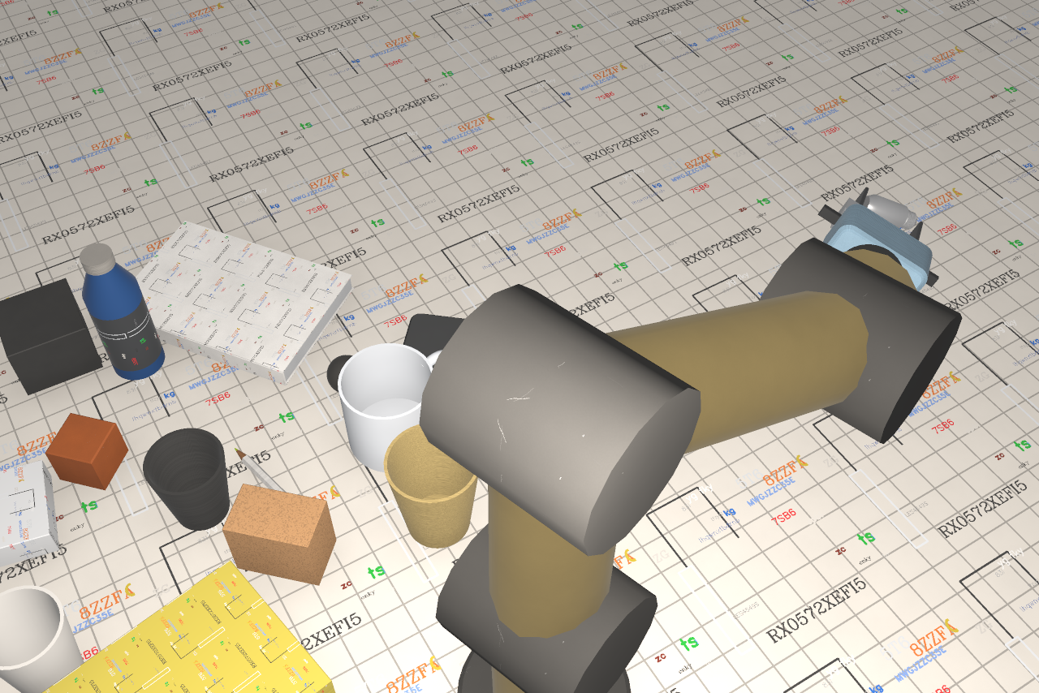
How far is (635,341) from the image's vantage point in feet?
2.179

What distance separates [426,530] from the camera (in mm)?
1028

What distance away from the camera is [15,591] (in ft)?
3.055

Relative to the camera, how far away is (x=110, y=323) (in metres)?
1.119

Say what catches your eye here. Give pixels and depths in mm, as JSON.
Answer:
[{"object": "block", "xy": [87, 451], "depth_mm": 1073}]

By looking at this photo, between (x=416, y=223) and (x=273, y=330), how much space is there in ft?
0.749

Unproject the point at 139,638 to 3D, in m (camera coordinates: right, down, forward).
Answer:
(-0.313, 0.240, 0.943)

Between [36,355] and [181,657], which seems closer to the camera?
[181,657]

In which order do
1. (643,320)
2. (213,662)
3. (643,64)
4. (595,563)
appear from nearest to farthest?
(595,563)
(213,662)
(643,320)
(643,64)

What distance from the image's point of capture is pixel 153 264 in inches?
49.71

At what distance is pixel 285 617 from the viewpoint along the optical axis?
1.018m

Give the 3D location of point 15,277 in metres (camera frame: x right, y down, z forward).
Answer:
(-0.563, -0.077, 1.281)

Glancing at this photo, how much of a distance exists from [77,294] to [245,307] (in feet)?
0.658

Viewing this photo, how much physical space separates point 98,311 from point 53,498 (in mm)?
184

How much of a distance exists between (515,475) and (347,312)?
2.196 ft

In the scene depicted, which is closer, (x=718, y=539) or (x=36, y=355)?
(x=718, y=539)

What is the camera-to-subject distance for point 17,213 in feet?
4.417

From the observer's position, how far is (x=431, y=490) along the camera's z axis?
3.573ft
